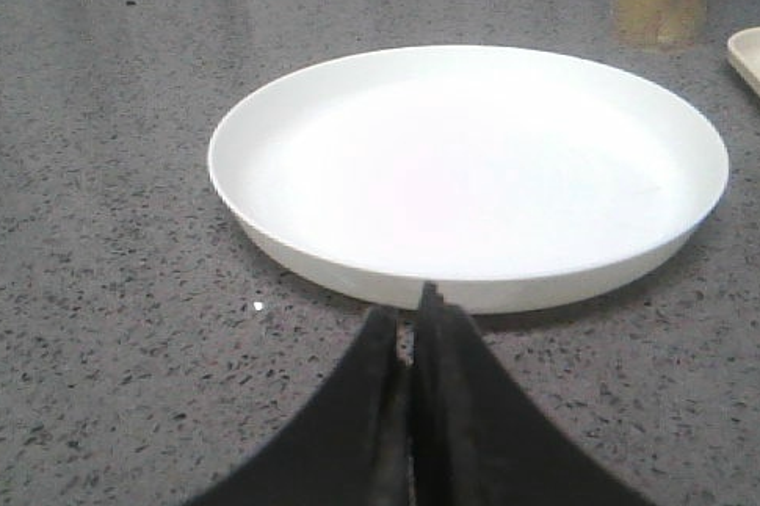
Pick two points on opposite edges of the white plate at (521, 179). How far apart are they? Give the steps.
Real span: about 16.7 cm
Edge pixels: (209, 164), (721, 193)
Span in pixels = sqrt((721 - 209)^2 + (193 - 164)^2) = 513 px
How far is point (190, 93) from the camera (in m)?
0.369
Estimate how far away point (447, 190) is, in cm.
28.1
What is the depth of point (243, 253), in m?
0.250
